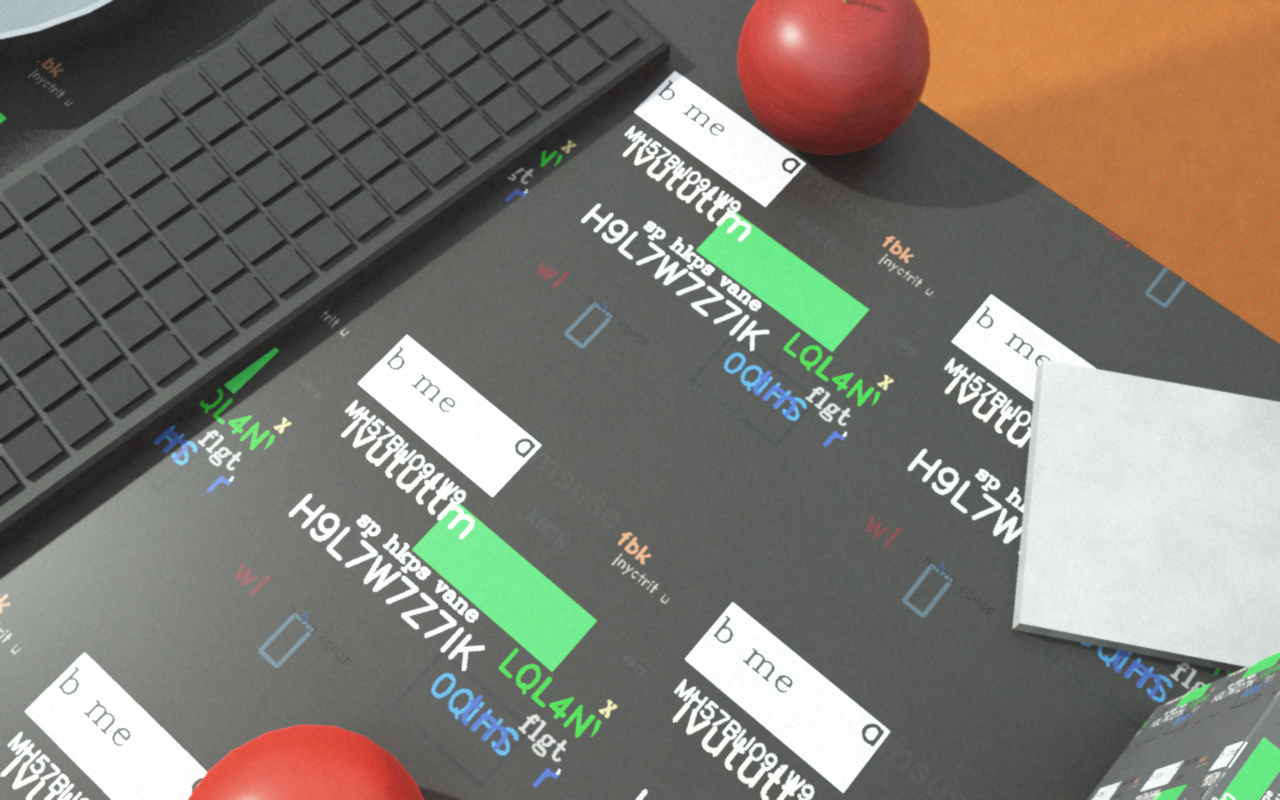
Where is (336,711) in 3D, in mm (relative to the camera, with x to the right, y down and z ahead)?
(-108, 111, 476)

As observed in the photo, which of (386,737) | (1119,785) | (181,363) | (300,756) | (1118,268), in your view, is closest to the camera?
(300,756)

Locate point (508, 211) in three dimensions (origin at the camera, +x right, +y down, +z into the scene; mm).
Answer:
(-55, -78, 554)

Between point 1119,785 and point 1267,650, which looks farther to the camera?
point 1267,650

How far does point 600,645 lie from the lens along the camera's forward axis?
1.595ft

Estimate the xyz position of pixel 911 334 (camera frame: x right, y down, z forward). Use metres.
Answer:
(0.109, -0.026, 0.534)

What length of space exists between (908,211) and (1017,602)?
0.169m

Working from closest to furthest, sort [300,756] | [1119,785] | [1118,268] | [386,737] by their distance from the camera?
1. [300,756]
2. [1119,785]
3. [386,737]
4. [1118,268]

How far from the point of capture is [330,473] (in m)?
0.510

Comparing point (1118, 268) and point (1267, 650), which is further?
point (1118, 268)

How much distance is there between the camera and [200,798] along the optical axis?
0.405 metres

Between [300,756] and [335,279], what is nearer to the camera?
[300,756]

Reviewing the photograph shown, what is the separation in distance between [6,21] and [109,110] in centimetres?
7.8

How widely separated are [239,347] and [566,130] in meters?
0.163

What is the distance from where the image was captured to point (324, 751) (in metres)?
0.410

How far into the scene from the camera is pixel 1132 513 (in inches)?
19.54

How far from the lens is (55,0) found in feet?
1.930

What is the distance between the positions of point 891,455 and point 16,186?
36.5 cm

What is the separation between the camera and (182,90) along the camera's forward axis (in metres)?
0.555

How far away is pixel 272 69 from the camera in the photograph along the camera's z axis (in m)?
0.560

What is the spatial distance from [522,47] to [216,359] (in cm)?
18.3

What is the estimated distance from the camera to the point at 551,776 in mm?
468

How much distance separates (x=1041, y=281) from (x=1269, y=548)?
134 mm
